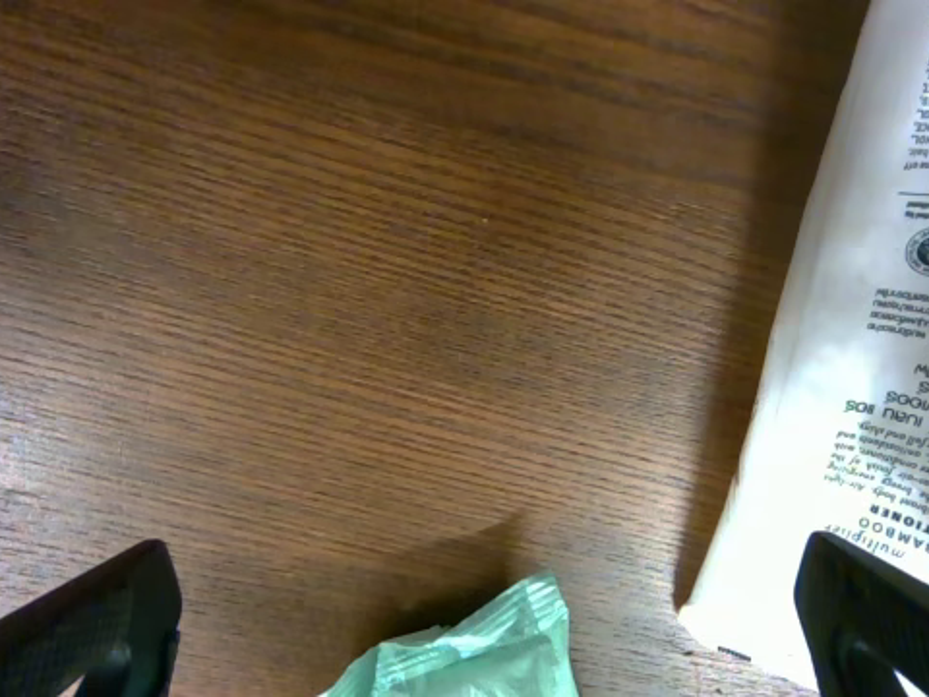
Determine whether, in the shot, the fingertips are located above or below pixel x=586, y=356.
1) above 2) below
2
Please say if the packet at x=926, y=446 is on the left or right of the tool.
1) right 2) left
1
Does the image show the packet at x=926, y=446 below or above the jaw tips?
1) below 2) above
2
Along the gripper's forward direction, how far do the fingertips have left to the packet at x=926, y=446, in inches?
0.6 inches
